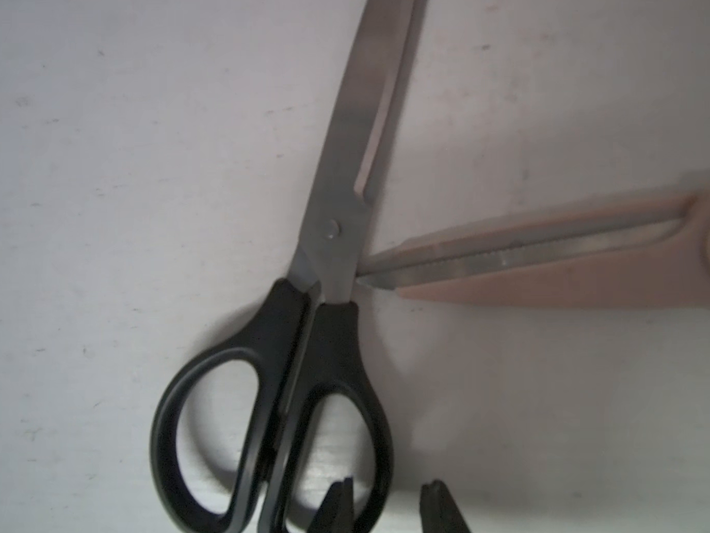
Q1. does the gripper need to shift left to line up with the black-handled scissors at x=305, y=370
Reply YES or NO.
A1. YES.

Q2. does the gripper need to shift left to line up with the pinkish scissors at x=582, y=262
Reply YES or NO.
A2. NO.

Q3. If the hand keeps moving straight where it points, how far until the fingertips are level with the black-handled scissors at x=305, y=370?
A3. 1.3 centimetres.

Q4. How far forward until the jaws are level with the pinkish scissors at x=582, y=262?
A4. 1.9 centimetres.

